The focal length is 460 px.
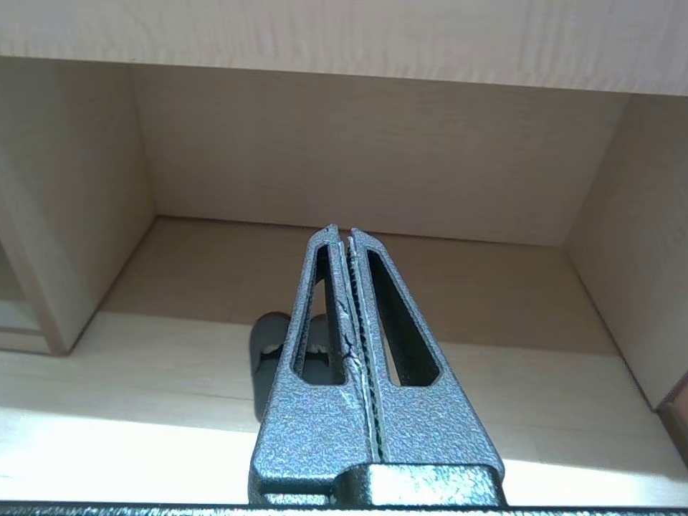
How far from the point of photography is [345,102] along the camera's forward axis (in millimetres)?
1098

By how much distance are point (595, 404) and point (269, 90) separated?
963mm

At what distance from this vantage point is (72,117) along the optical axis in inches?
33.48

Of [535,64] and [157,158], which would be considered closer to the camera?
[535,64]

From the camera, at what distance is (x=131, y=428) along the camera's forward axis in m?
0.81

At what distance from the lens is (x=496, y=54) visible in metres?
0.53

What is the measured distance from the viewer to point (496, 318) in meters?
1.09

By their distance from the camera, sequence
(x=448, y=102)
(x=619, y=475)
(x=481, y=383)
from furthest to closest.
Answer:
(x=448, y=102)
(x=481, y=383)
(x=619, y=475)

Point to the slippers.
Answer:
(268, 345)

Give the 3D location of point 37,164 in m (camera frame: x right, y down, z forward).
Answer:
(-0.531, -0.162, 0.761)

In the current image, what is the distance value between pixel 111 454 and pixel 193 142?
0.76 m

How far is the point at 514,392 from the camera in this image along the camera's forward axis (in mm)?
936

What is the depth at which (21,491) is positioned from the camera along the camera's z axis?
0.67 metres

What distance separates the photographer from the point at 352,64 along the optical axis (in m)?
0.55

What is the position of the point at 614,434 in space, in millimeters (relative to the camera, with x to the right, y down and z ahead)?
(494, 324, 881)

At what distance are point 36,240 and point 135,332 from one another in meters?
0.29

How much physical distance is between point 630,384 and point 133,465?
962 mm

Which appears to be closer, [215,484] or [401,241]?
[215,484]
